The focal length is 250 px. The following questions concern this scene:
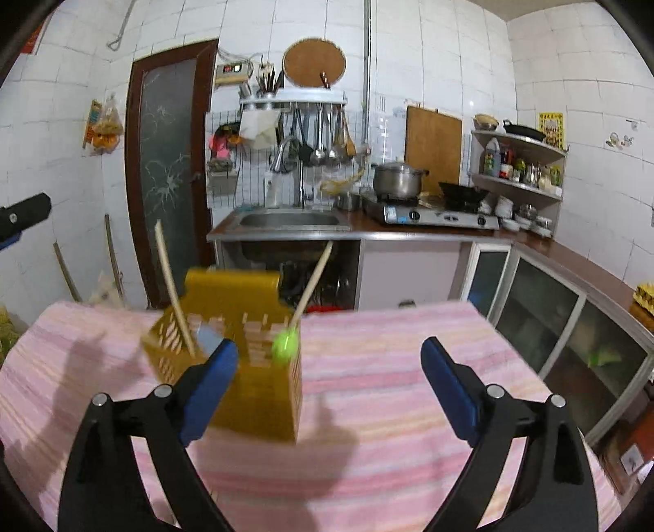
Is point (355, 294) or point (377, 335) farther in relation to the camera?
point (355, 294)

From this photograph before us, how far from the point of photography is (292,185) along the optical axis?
136.2 cm

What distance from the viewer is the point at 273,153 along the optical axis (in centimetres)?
129.8

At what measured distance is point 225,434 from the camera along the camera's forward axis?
22.5cm

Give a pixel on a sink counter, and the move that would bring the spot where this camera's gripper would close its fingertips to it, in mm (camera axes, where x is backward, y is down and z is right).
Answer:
(286, 234), offset (-801, -164, -156)

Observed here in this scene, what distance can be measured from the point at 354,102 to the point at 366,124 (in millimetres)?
157

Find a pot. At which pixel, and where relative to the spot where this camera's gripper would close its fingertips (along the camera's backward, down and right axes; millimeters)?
(399, 180), offset (-958, -444, 328)

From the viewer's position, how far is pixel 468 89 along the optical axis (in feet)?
4.123

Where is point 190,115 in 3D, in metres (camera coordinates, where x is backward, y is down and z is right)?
(-1.146, -0.923, -0.829)

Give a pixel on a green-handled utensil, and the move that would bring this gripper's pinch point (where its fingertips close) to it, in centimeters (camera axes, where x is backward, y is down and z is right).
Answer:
(285, 343), offset (-4.0, 1.5, -3.1)

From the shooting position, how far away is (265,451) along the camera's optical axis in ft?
0.697

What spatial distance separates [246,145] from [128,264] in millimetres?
1227

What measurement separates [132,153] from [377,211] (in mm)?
1595

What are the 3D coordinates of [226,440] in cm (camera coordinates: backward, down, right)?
(-21.8, 19.3, -11.4)

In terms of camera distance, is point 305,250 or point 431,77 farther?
point 431,77

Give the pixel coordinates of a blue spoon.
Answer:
[209,339]

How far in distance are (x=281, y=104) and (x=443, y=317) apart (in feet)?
4.306

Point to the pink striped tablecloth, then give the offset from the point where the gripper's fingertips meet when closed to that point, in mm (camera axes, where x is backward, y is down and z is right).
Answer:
[388, 368], offset (-203, 106, 86)

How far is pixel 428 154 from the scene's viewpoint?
1410 millimetres

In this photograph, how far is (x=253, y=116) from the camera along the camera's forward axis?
3.569ft

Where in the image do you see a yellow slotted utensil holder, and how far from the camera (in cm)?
[254,368], 18.3 cm

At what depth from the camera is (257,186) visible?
1.379 m

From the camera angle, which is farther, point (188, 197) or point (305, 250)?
point (188, 197)
